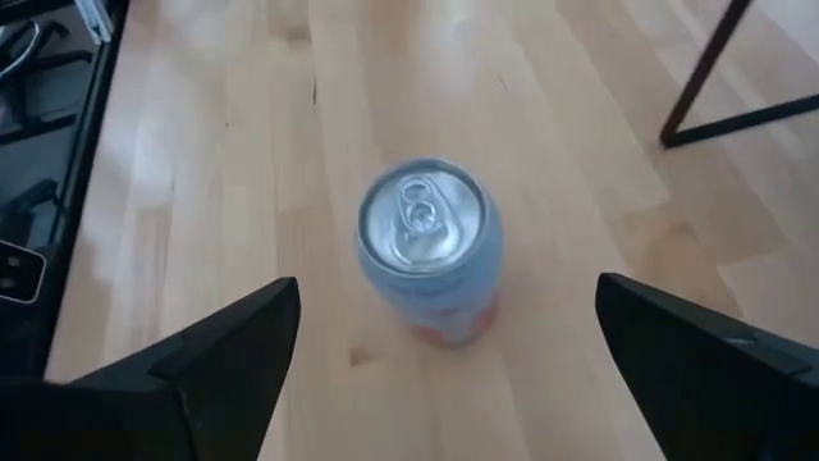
tool tip to the can @ 426,250 along axis: 5.7 centimeters
L/R offset to the can @ 426,250: left 0.4 centimeters
